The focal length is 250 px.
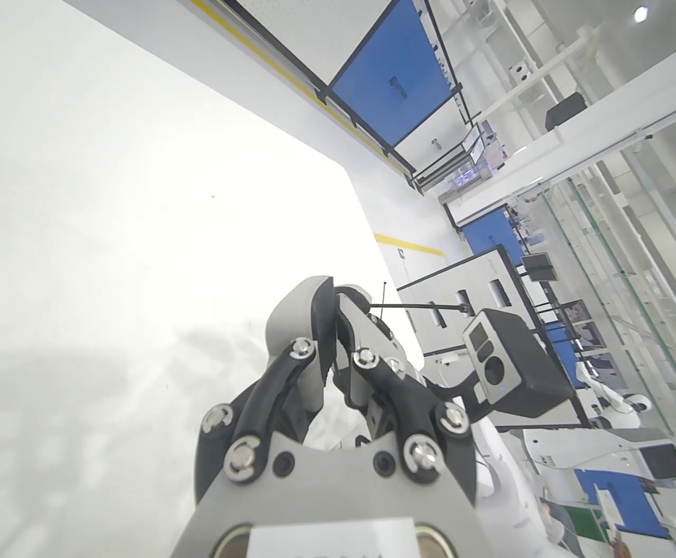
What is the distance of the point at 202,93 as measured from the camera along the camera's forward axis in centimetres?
36.3

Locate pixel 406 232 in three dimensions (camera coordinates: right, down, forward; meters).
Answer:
(0.854, -0.672, 2.675)

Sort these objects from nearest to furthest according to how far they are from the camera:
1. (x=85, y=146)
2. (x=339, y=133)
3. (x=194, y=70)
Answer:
1. (x=85, y=146)
2. (x=194, y=70)
3. (x=339, y=133)

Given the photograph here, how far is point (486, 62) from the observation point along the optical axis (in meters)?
3.08

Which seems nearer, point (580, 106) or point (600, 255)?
point (580, 106)

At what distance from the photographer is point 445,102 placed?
2.52 meters

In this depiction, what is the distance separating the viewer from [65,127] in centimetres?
21.4

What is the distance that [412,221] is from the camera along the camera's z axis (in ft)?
9.66

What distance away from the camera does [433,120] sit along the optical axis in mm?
2762

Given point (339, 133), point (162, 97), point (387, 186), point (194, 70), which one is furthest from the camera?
point (387, 186)

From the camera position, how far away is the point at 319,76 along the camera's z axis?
199.7 centimetres

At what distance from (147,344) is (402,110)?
3132 millimetres

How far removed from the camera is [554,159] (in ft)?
9.39

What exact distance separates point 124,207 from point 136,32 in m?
1.49

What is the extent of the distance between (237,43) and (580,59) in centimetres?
385.9

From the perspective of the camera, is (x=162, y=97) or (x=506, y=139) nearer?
(x=162, y=97)

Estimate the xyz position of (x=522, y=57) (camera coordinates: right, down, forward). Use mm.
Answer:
(2418, -2971, 2853)

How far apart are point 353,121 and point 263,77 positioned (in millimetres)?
1160

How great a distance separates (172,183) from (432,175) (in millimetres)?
3904

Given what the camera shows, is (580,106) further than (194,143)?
Yes

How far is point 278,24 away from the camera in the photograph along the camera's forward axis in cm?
159.3

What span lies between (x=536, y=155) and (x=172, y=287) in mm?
4311

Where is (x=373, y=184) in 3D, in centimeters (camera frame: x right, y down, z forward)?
(44.0, -109.9, 244.0)
